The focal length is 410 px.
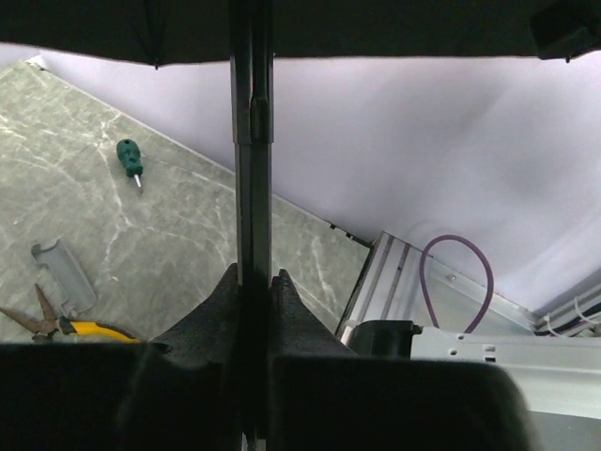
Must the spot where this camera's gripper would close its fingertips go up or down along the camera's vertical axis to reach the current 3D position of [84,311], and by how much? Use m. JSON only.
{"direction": "down", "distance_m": 0.082}

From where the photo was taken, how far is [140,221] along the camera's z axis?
22.11 inches

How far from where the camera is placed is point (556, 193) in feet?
1.769

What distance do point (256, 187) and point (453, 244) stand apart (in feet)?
1.985

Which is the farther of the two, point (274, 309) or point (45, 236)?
point (45, 236)

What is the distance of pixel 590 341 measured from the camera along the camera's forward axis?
329 millimetres

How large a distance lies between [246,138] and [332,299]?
19.66 inches

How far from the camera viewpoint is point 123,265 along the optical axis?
0.513 meters

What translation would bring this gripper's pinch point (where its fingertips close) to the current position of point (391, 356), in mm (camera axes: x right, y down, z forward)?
(98, 105, 235)

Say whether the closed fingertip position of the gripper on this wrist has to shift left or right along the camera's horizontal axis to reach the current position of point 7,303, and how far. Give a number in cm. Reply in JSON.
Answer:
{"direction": "left", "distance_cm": 32.0}

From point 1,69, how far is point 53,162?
0.246 metres

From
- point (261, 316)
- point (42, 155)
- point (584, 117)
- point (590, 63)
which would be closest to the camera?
point (261, 316)

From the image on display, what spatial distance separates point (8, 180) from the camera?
0.539 m

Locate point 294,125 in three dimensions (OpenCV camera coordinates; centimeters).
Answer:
(-1.0, -15.0, 60.9)

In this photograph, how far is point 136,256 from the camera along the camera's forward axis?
20.67 inches

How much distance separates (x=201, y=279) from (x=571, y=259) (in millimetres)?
524

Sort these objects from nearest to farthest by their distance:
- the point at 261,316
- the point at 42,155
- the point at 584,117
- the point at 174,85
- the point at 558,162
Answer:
the point at 261,316, the point at 584,117, the point at 558,162, the point at 42,155, the point at 174,85

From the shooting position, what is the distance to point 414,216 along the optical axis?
64.3cm

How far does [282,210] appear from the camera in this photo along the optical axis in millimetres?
655

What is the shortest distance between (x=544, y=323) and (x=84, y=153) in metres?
0.766

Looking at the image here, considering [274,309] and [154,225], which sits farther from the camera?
[154,225]

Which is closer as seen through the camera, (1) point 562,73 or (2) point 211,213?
(1) point 562,73

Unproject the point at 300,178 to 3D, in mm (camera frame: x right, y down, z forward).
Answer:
(0, -76, 670)

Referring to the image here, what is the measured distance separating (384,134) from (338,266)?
20.3cm

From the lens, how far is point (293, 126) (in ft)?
2.007

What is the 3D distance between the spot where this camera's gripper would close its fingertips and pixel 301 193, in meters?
0.546

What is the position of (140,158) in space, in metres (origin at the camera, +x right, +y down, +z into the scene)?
(-0.256, -0.107, 0.635)
